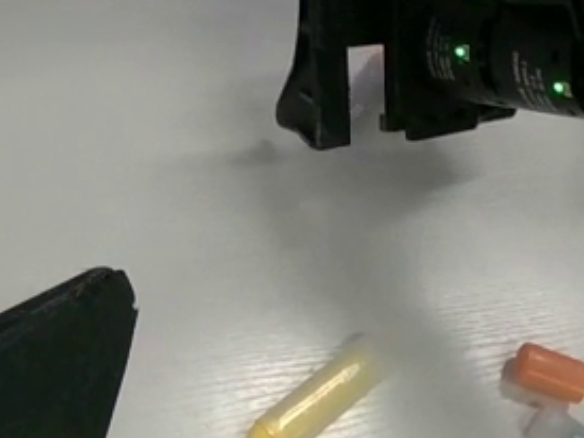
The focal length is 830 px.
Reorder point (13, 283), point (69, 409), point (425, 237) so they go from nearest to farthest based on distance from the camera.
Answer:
1. point (69, 409)
2. point (13, 283)
3. point (425, 237)

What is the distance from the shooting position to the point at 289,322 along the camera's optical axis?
0.450 metres

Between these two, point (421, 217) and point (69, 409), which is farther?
point (421, 217)

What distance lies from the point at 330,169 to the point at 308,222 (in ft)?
0.129

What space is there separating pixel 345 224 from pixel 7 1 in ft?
0.811

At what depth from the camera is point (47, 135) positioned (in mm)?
484

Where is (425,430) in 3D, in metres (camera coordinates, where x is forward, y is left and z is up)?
(0.431, -0.070, -0.110)

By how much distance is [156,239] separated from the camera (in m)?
0.463

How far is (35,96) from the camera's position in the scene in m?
0.495

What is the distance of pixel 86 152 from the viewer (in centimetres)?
48.2

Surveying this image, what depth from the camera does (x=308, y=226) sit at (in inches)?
18.90

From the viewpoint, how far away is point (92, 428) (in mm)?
140

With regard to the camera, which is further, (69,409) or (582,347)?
(582,347)

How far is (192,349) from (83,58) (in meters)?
0.194

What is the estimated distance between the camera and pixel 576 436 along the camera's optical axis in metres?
0.428

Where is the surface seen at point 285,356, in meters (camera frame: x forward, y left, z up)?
(0.441, 0.002, -0.071)

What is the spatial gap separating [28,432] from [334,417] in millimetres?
318

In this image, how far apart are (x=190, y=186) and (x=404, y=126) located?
0.132 meters

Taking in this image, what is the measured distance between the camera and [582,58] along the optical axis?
0.319m

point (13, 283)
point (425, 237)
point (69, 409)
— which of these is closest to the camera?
point (69, 409)

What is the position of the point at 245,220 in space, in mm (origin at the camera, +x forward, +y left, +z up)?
(476, 25, 0)

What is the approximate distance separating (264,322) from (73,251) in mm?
106

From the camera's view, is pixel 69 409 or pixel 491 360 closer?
pixel 69 409
